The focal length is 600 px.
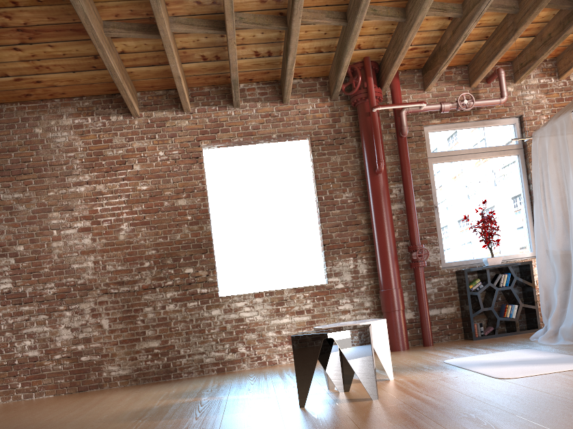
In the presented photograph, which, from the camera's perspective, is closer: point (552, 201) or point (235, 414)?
point (235, 414)

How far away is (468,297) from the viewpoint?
6.89 meters

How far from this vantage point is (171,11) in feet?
18.8

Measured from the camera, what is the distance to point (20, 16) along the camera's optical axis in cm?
557

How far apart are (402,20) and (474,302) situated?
3293 mm

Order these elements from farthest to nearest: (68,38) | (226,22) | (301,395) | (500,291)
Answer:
1. (500,291)
2. (68,38)
3. (226,22)
4. (301,395)

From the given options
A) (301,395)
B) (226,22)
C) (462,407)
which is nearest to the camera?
(462,407)

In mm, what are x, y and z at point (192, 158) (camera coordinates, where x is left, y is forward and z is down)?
(1096, 7256, -645)

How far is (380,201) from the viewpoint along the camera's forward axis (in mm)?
6989

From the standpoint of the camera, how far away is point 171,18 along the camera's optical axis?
582cm

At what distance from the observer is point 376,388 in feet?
12.7

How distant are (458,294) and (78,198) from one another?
463 centimetres

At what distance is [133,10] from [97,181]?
222 cm

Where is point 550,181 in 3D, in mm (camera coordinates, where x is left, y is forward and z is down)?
(-2543, 5748, -318)

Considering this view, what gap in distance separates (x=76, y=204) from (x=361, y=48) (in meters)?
3.67

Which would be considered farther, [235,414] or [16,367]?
[16,367]

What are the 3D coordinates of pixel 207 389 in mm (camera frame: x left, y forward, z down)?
(735, 5536, 1637)

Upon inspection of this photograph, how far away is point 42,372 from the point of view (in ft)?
22.3

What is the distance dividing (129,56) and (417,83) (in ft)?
11.2

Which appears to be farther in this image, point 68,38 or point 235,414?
point 68,38

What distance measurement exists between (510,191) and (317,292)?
2770 millimetres

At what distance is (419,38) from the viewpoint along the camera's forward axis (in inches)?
267

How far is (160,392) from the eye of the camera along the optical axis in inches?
228
